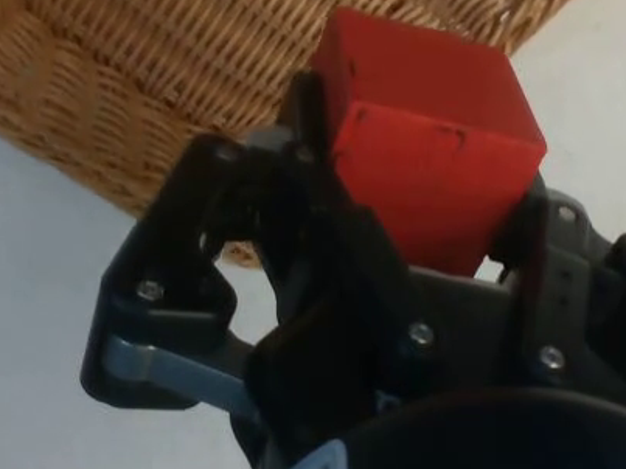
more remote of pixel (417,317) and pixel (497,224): pixel (497,224)
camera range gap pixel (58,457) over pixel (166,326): 39.8 cm
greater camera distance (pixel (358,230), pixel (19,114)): pixel (19,114)
